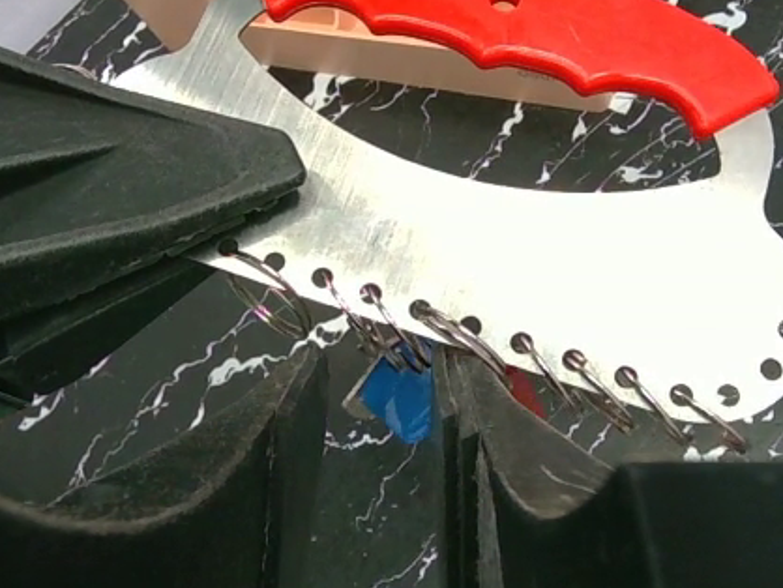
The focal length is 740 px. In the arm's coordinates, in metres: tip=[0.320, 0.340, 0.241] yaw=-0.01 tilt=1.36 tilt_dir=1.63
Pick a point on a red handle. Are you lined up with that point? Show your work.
Red handle: pixel (510, 6)
Spot straight below the gripper: (377, 357)
Gap right in the image ≈ 0.036 m
Gap up in the image ≈ 0.069 m
Image right, in the arm's axes = (cos(yaw), sin(yaw)) = (cos(-0.01), sin(-0.01)) = (1.000, -0.010)
Image up, in the arm's axes = (-sin(yaw), cos(yaw)) = (0.010, 1.000)
Move = gap right × image right + gap up × image up = 0.036 × (1.000, -0.010) + 0.069 × (0.010, 1.000) = (0.037, 0.069) m
New position = tip + move = (0.320, 0.340) + (0.037, 0.069) = (0.357, 0.409) m
Distance to move = √(0.037² + 0.069²) = 0.078 m
Lined up (within 0.02 m)? 0.078 ≥ 0.02, so no
